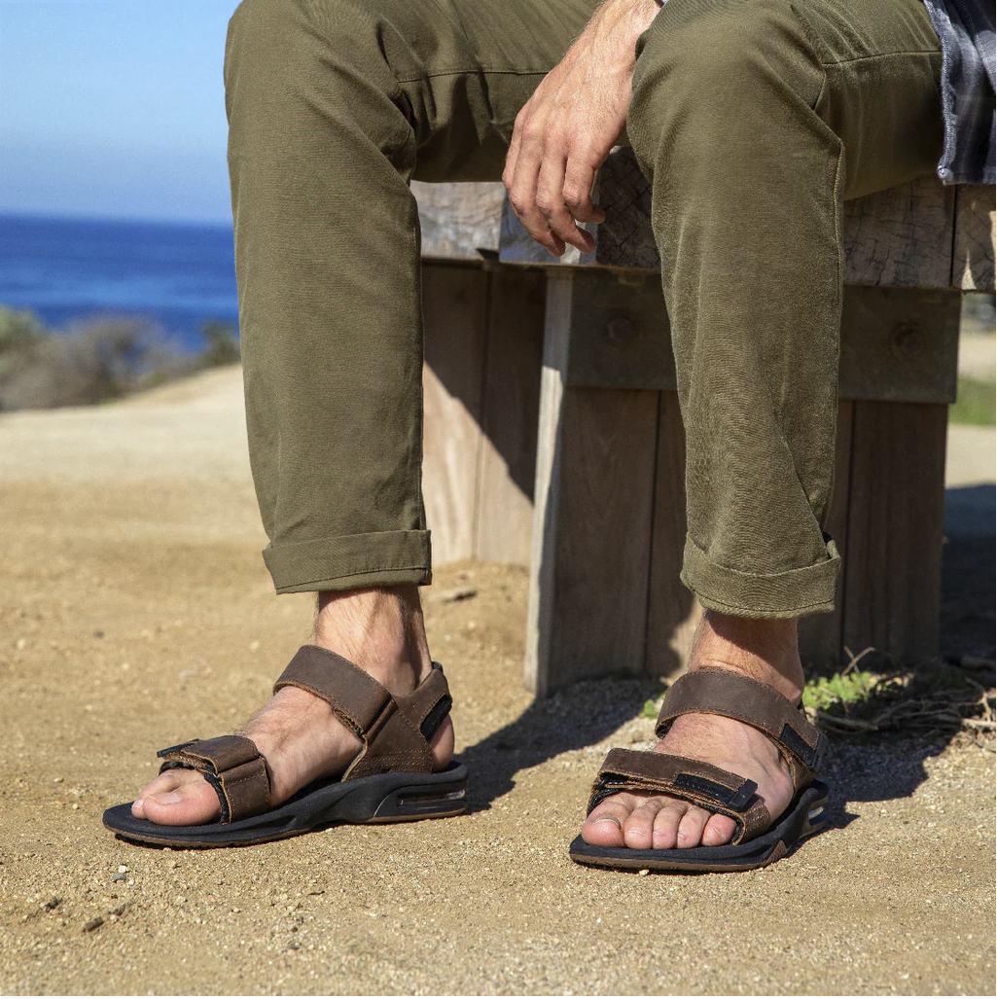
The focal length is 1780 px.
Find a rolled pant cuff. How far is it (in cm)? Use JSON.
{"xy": [351, 562], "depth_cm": 136.1}
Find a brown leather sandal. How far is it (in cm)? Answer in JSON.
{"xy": [323, 802], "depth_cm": 133.9}
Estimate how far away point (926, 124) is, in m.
1.46
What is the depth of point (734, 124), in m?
1.26
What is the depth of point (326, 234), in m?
1.37
